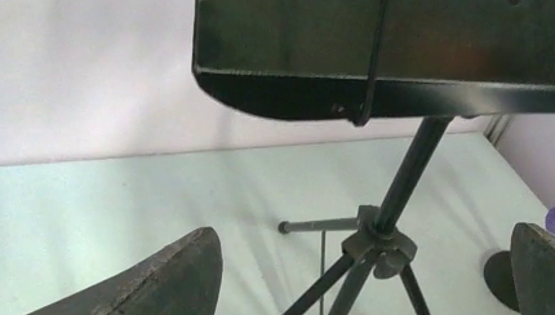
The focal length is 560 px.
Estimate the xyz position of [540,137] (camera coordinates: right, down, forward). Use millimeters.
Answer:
(520, -41, 1032)

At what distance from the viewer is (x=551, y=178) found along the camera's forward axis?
101.2cm

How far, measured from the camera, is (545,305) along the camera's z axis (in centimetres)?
11.1

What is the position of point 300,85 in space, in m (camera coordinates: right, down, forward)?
(0.010, -0.030, 0.238)

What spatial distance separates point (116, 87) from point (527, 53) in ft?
1.93

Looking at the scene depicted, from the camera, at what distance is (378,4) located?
24.8 cm

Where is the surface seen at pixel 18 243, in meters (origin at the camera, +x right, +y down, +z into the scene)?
(-0.299, 0.102, 0.707)

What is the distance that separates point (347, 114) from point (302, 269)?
554 millimetres

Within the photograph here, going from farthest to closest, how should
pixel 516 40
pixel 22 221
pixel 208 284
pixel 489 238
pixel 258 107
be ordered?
pixel 489 238, pixel 22 221, pixel 516 40, pixel 258 107, pixel 208 284

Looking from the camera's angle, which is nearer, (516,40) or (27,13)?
(516,40)

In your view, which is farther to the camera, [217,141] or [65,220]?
[217,141]

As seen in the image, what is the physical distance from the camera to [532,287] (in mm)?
121

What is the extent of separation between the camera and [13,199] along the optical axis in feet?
2.48

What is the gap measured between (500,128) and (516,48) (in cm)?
88.8

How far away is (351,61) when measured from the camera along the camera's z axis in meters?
0.25

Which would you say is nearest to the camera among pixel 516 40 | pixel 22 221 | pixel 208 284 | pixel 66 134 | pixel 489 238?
pixel 208 284

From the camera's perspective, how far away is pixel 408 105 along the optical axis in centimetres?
26.0

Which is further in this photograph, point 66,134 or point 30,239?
point 66,134

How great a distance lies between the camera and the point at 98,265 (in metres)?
0.70

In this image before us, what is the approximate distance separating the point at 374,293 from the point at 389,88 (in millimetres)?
546

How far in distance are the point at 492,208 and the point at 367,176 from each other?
9.30 inches

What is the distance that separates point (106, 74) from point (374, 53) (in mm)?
565

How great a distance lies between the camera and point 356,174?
36.59 inches
